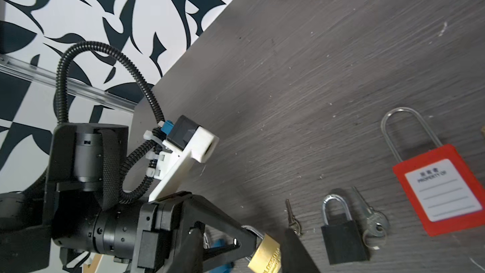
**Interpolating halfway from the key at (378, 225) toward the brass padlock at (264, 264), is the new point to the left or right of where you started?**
left

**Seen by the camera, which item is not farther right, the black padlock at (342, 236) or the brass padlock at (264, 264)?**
the brass padlock

